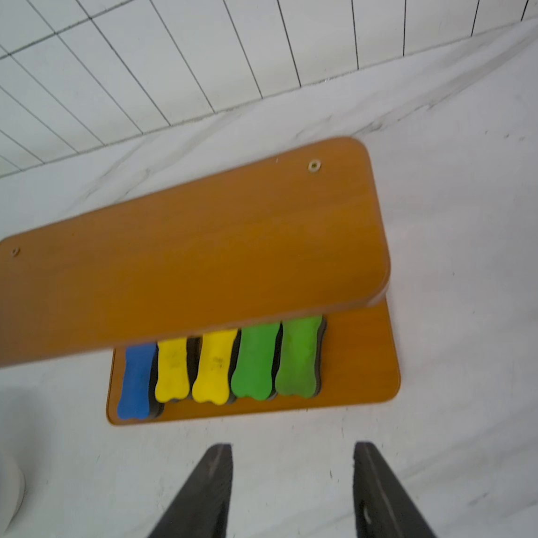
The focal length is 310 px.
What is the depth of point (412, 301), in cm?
28.5
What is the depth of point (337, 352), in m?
0.281
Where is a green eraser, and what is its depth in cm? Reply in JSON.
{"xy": [299, 381], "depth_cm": 26.1}
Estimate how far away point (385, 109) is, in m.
0.369
